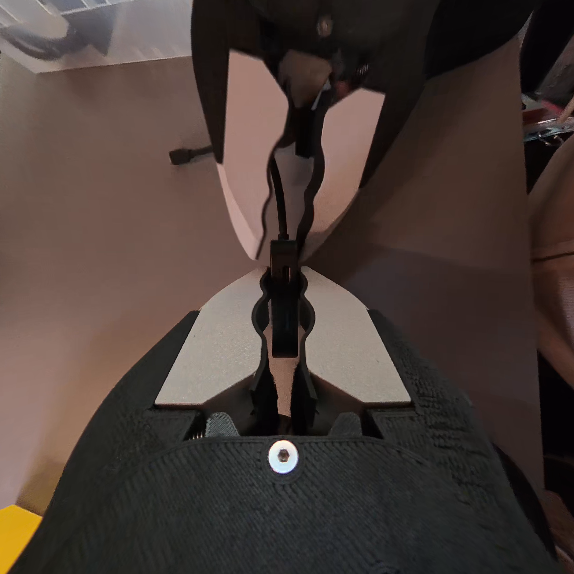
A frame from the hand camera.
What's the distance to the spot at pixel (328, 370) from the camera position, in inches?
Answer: 2.8 in
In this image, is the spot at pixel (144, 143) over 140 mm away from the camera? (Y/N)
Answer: Y
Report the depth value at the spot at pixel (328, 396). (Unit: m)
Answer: 0.067 m
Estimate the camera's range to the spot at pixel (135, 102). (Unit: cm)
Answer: 25.0 cm
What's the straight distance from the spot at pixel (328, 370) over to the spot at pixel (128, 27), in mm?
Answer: 327 mm
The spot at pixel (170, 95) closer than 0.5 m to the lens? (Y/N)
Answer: Y
